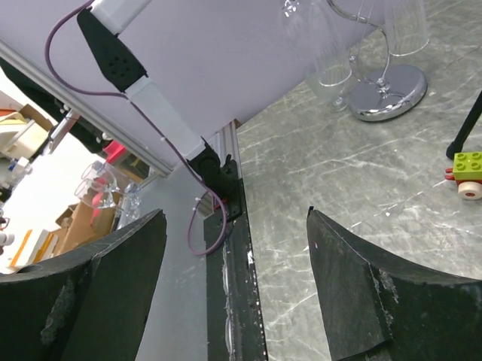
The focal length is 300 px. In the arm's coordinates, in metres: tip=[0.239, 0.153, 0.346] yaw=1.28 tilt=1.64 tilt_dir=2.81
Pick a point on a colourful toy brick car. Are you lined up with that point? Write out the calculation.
Colourful toy brick car: pixel (465, 172)
Where the gripper would land, going straight down: (408, 359)
Error right in the picture ≈ 0.149 m
Error up in the picture ≈ 0.185 m
Picture right, in the arm's axes = (cos(yaw), sin(yaw)) = (cos(1.28), sin(1.28)) = (0.287, 0.958)
Picture up, in the arm's axes = (-sin(yaw), cos(yaw)) = (-0.958, 0.287)
Move = error right × picture right + error up × picture up = 0.149 × (0.287, 0.958) + 0.185 × (-0.958, 0.287) = (-0.134, 0.196) m
Target = tip + move = (0.239, 0.153) + (-0.134, 0.196) = (0.105, 0.349) m
Length of the move = √((-0.134)² + 0.196²) = 0.237 m
Lined up (within 0.02 m)? 0.237 ≥ 0.02, so no
